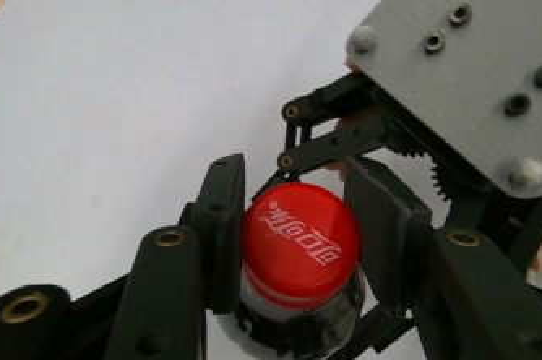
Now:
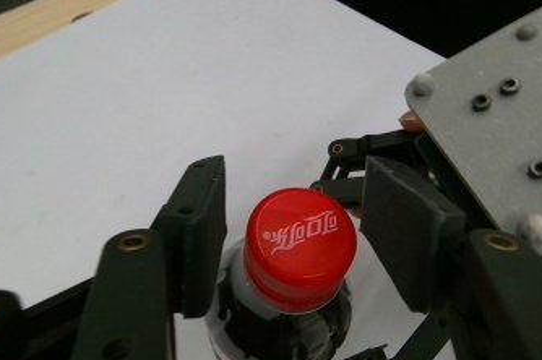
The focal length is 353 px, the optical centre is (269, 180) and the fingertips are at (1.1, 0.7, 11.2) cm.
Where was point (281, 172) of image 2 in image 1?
[249, 128]
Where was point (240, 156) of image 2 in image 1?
[204, 124]
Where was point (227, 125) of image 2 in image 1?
[181, 95]
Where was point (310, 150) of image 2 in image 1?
[271, 96]
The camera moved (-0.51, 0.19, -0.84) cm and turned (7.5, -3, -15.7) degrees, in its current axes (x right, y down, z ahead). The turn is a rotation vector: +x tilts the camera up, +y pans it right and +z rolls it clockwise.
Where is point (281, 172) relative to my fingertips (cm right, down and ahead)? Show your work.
Match in image 1: (249, 128)
Lens distortion: small
Without the rotation = (249, 128) rotated by (-7.5, 3, 15.7) degrees = (276, 173)
Disparity in x = 276 - 281 = -5 px, too small to triangulate
Depth ≈ 32.0 cm
Right of the camera = (x - centre x) · depth / focal length = (281 - 269) · 32.0 / 353 = 1.1 cm
Down from the camera = (y - centre y) · depth / focal length = (172 - 180) · 32.0 / 353 = -0.7 cm
From the fingertips = (right, down, depth) - fingertips = (1.1, -0.7, 32.0) - (1.1, 0.7, 11.2) = (0.0, -1.4, 20.8) cm
Between the fingers? no
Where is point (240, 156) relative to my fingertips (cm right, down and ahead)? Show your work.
Match in image 1: (204, 124)
Lens distortion: small
Without the rotation = (204, 124) rotated by (-7.5, 3, 15.7) degrees = (234, 158)
Disparity in x = 234 - 240 = -6 px, too small to triangulate
Depth ≈ 32.4 cm
Right of the camera = (x - centre x) · depth / focal length = (240 - 269) · 32.4 / 353 = -2.7 cm
Down from the camera = (y - centre y) · depth / focal length = (156 - 180) · 32.4 / 353 = -2.2 cm
From the fingertips = (right, down, depth) - fingertips = (-2.7, -2.2, 32.4) - (1.1, 0.7, 11.2) = (-3.8, -2.9, 21.2) cm
Between the fingers? no
